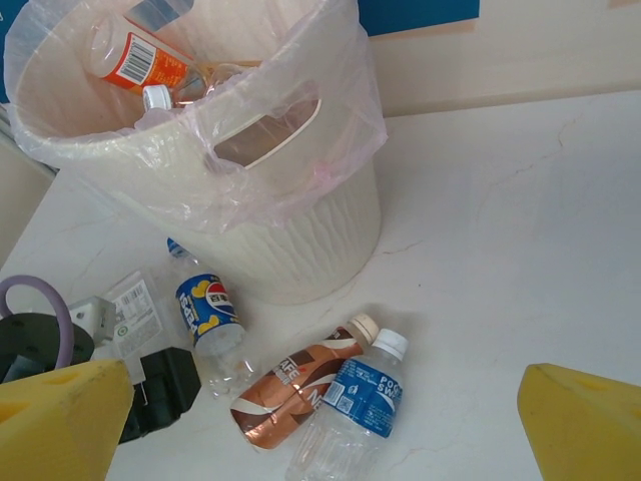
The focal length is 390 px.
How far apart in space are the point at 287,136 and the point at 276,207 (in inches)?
1.90

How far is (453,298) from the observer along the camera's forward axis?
0.42 meters

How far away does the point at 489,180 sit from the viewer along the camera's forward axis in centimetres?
48.2

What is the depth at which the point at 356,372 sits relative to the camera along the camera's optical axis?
13.82 inches

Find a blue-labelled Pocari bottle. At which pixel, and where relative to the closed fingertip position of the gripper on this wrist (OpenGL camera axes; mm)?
(356,406), offset (31, -108, -242)

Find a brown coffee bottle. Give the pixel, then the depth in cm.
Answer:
(294, 387), 36.5 cm

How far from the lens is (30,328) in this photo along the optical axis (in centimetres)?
23.8

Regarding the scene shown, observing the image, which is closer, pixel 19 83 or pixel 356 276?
pixel 19 83

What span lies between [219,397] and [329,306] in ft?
0.52

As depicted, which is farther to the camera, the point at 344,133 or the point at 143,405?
the point at 143,405

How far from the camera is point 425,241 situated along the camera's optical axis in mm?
465

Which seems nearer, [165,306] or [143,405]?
[143,405]

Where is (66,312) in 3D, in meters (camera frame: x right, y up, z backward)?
(-0.169, -0.048, -0.262)

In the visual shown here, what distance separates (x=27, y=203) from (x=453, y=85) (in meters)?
0.80

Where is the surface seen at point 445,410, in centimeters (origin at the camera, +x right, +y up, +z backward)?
(11.9, -16.0, -36.9)

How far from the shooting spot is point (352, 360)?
363 millimetres

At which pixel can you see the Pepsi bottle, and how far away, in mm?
[204,312], 430 mm

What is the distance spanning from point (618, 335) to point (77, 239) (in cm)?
73.8

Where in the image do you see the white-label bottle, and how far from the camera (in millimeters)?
(134, 307), 535 millimeters

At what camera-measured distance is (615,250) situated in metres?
0.40

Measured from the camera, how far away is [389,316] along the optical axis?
1.414ft
